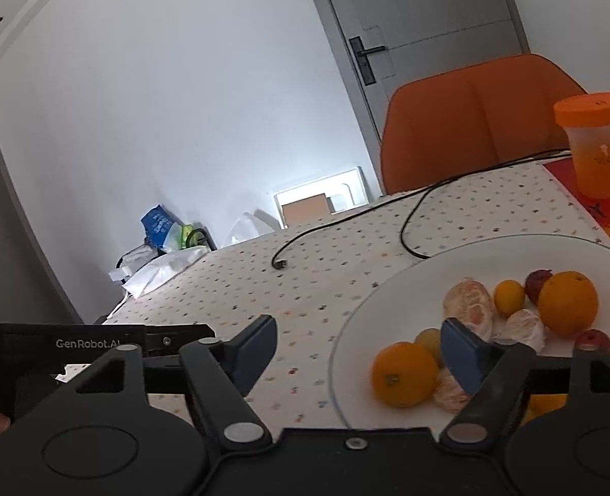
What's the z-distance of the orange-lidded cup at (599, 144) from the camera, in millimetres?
299

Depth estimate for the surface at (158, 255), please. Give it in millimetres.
2125

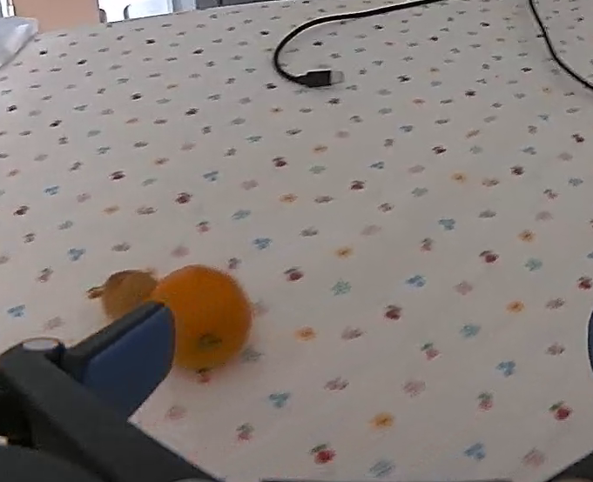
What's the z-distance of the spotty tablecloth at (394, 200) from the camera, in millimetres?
324

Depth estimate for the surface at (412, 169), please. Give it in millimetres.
343

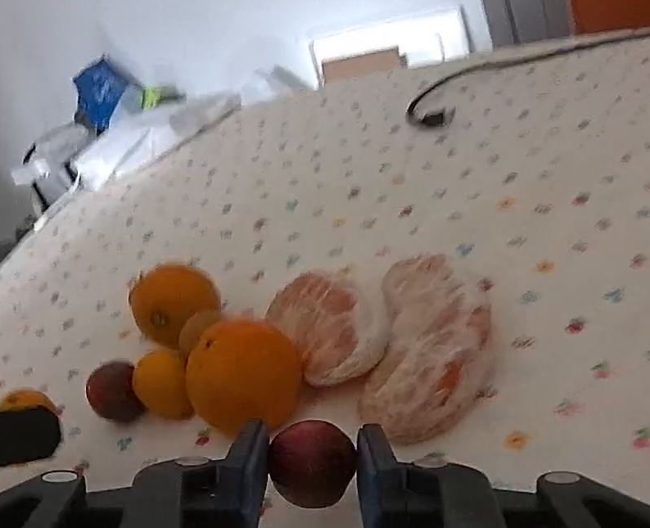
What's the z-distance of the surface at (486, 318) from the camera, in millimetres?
199

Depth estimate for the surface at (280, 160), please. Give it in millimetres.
431

